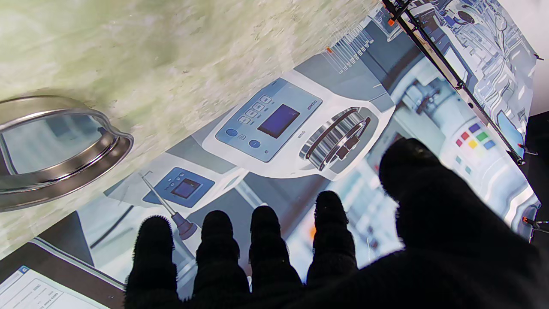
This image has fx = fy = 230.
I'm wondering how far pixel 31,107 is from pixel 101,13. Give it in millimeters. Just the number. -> 79
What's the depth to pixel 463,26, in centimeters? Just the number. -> 161.6
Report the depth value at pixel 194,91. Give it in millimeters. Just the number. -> 353
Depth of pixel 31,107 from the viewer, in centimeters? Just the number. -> 15.3
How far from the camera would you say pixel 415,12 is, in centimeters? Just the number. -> 135.7
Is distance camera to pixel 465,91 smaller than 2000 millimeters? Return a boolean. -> true
